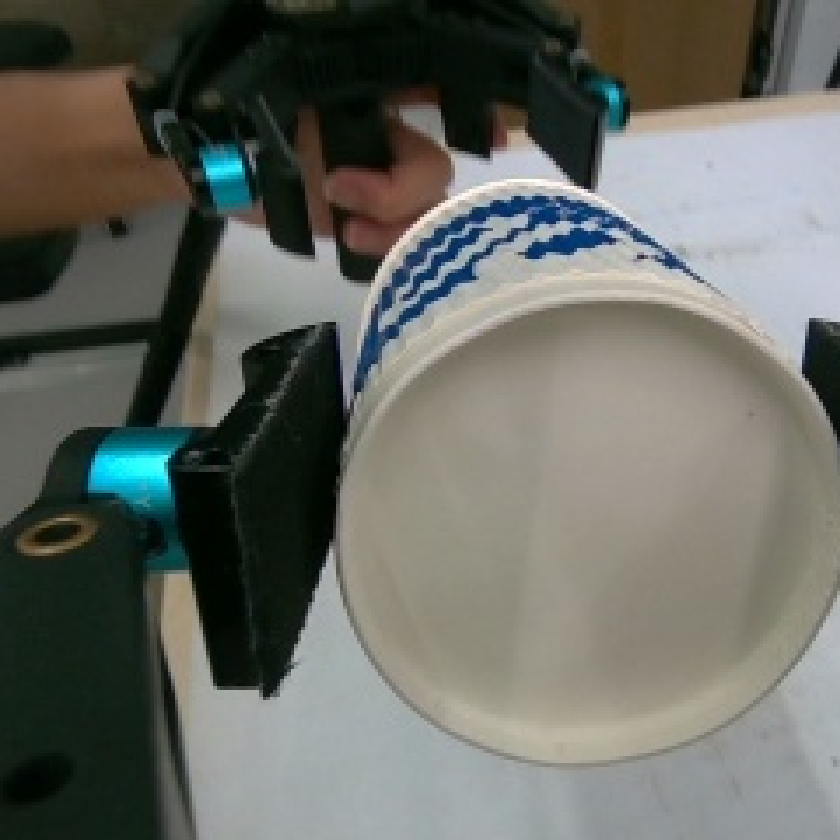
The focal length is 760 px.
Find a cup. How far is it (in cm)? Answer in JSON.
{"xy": [589, 526], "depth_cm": 8.6}
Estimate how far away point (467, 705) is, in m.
0.093
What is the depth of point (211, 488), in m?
0.071
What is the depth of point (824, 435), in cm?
8.3
